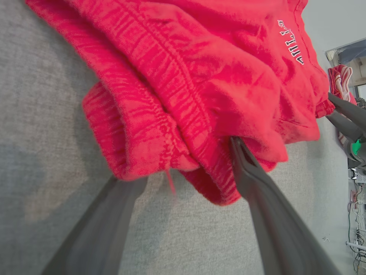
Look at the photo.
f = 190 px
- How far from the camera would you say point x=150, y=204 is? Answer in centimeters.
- 10.8 cm
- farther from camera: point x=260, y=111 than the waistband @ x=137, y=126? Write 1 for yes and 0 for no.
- 1
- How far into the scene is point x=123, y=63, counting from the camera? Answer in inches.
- 3.0 in
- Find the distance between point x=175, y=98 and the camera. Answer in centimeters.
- 8.1 cm
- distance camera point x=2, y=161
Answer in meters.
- 0.068 m
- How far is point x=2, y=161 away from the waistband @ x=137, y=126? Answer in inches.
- 2.1 in
